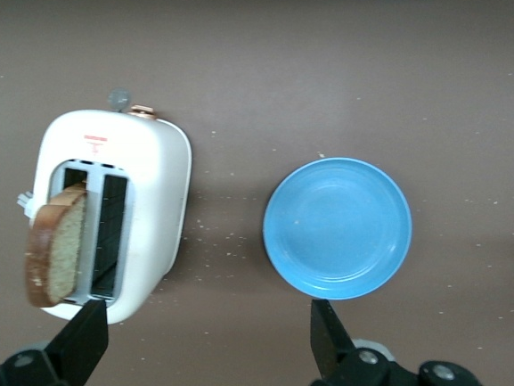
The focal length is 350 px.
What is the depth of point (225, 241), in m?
0.505
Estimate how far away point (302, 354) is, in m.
0.516
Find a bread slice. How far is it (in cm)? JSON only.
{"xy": [53, 245], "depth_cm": 29.3}
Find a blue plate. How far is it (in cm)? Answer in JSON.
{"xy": [337, 227], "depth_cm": 48.8}
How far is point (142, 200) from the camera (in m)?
0.339
